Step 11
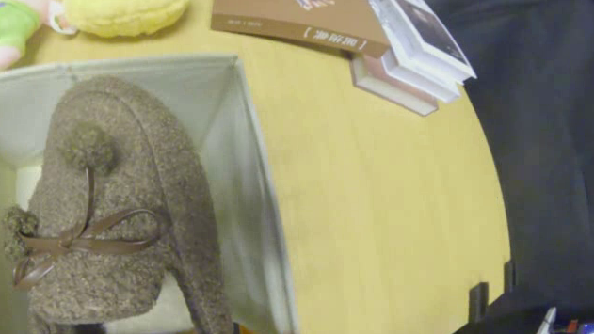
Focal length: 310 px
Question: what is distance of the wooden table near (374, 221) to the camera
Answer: approximately 15.6 inches

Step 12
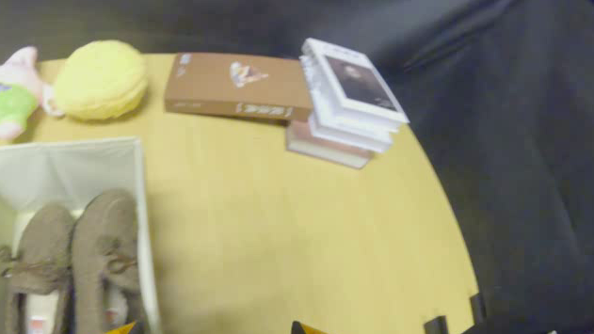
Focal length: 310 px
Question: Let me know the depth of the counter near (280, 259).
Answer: approximately 16.8 inches

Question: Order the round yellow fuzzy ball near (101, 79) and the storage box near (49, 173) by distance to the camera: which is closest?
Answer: the storage box

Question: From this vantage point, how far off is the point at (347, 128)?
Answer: approximately 22.3 inches

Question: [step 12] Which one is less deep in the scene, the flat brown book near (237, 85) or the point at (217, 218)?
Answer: the point at (217, 218)

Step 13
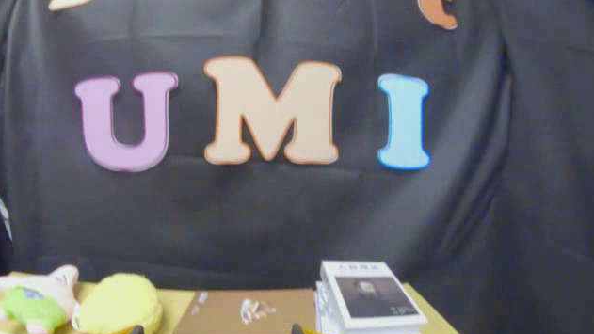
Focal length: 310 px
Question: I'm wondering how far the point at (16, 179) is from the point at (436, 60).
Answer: approximately 54.1 inches

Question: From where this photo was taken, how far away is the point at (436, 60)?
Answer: approximately 34.9 inches

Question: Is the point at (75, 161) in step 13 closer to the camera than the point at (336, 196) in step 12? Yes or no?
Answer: no

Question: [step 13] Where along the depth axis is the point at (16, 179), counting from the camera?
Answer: approximately 25.2 inches

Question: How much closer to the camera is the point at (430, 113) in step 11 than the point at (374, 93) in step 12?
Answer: 3.5 inches

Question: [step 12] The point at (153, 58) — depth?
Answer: approximately 24.0 inches

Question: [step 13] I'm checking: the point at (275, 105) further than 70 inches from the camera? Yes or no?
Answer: no

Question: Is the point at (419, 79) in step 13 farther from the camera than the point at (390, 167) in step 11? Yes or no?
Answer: yes

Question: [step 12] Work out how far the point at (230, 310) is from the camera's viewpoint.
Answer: approximately 13.9 inches

